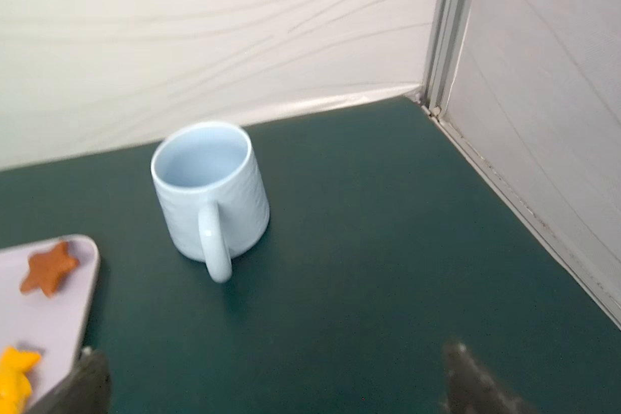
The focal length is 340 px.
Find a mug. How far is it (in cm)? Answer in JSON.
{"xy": [204, 169], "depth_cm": 34.8}
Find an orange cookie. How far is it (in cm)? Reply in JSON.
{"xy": [50, 266], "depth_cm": 32.1}
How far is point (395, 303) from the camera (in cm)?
28.1
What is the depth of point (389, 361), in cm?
24.9
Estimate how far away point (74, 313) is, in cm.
29.9
